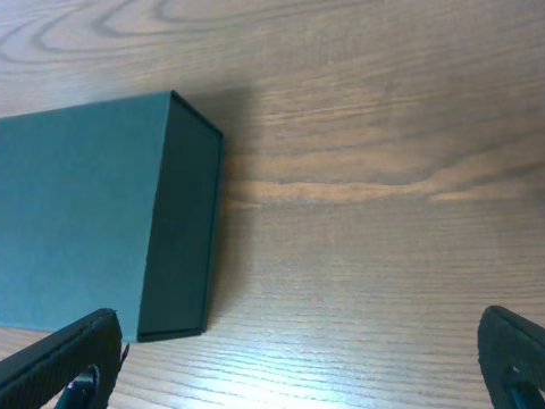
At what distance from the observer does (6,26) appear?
0.55 m

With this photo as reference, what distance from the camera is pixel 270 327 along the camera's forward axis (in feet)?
0.96

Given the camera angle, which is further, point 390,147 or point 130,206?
point 390,147

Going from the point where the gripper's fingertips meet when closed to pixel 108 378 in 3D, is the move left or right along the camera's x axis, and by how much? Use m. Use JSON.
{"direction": "left", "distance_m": 0.046}

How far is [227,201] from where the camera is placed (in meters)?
0.34

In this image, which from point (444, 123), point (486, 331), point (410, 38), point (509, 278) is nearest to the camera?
point (486, 331)

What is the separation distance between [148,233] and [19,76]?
0.40m

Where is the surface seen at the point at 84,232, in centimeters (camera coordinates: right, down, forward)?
(-13.8, 2.0, 28.0)

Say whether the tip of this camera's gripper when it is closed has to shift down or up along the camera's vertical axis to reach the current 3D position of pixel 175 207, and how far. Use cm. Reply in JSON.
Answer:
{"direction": "up", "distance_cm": 3.2}

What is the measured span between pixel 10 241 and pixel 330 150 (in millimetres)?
271

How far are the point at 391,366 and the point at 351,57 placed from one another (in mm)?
257

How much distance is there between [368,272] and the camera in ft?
0.90

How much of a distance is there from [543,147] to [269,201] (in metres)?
0.21

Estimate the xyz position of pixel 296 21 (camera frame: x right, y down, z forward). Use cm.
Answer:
(2.4, -18.1, 35.9)

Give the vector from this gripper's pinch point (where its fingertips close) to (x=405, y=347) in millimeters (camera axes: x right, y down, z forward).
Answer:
(88, 65, 157)

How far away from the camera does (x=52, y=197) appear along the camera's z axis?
30.1 centimetres

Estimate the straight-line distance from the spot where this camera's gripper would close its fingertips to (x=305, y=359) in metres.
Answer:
0.20

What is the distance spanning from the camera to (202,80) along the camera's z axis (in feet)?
1.26

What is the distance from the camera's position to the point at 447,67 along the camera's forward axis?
29.0cm

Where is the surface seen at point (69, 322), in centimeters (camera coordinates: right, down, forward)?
(-14.1, 8.2, 26.5)

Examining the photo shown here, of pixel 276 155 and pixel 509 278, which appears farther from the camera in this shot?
pixel 276 155

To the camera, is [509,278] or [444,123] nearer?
[509,278]

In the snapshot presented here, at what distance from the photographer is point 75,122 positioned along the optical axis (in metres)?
0.31

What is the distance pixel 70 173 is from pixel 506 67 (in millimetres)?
351

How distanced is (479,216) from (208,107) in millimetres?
266

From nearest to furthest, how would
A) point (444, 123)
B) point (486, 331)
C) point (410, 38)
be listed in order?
point (486, 331) < point (444, 123) < point (410, 38)

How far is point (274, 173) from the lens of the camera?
32.7 centimetres
